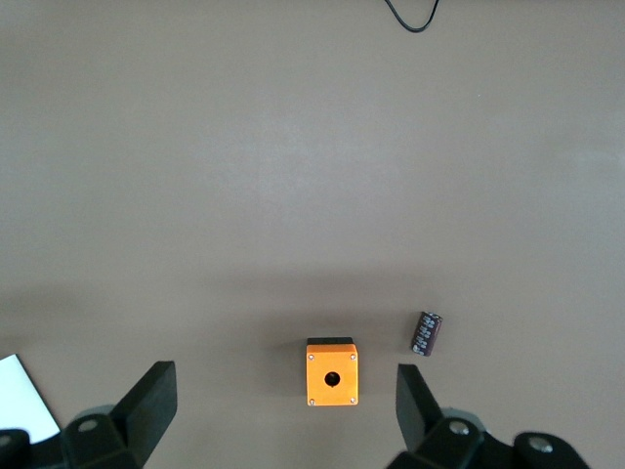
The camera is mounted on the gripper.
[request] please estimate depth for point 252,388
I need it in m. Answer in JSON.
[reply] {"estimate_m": 0.595}
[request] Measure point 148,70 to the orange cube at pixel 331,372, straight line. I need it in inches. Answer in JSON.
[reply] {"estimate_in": 20.3}
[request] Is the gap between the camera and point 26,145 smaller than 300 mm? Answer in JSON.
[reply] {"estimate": false}
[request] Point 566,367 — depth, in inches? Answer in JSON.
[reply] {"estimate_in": 23.5}
